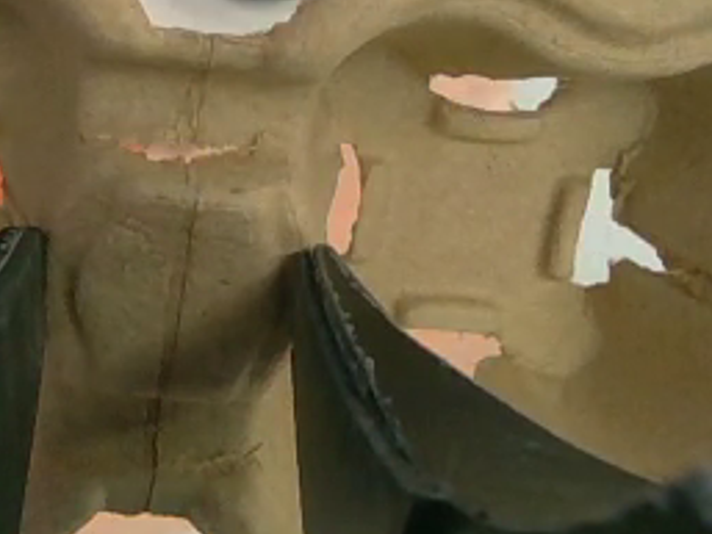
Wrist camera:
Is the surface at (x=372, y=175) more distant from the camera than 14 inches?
no
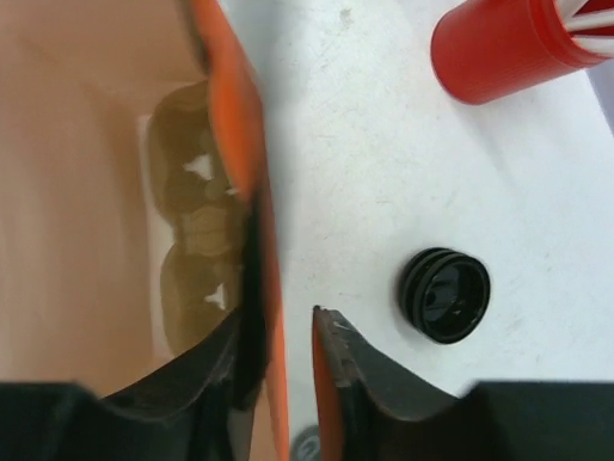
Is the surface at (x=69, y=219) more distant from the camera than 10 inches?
yes
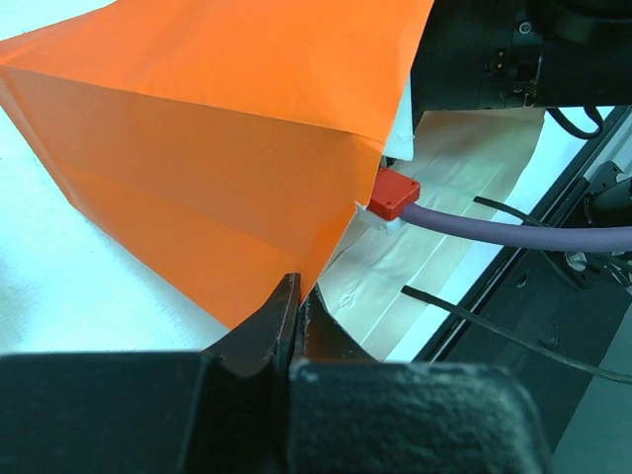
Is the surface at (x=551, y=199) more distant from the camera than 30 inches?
no
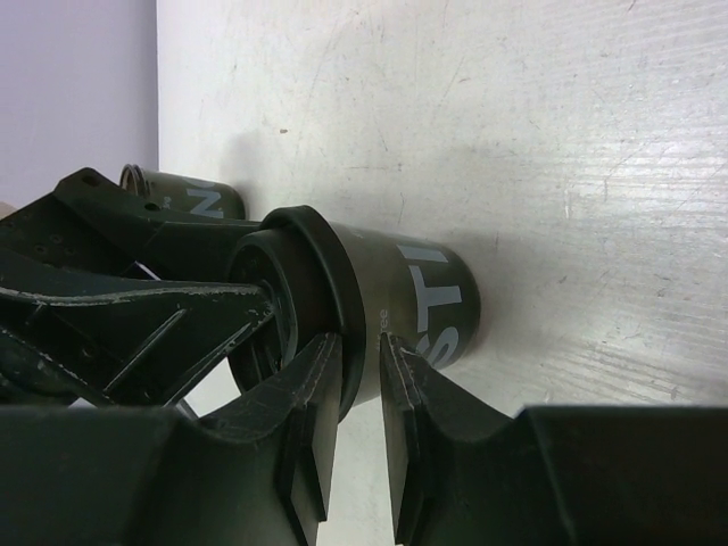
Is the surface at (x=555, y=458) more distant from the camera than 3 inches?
no
